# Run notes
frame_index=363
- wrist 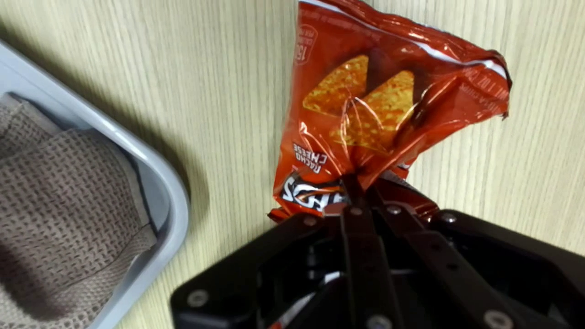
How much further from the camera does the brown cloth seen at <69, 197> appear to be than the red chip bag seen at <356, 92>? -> 0.053 m
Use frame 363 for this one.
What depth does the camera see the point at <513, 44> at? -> 0.203 m
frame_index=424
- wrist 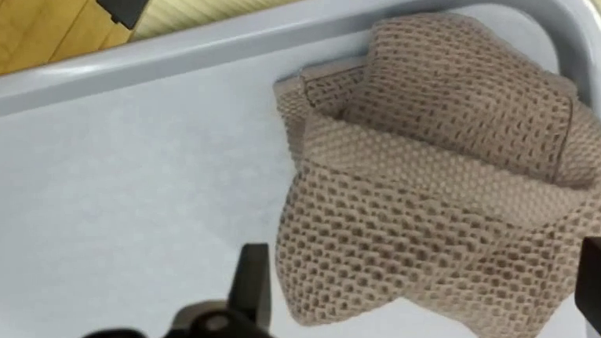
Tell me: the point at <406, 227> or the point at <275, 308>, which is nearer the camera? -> the point at <406, 227>
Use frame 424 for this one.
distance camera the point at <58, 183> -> 0.317 m
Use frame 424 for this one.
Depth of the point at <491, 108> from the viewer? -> 0.217 m
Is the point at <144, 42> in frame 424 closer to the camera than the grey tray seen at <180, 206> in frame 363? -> no
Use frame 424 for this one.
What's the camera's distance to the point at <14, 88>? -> 0.284 m
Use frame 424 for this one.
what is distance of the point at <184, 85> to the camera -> 0.292 m
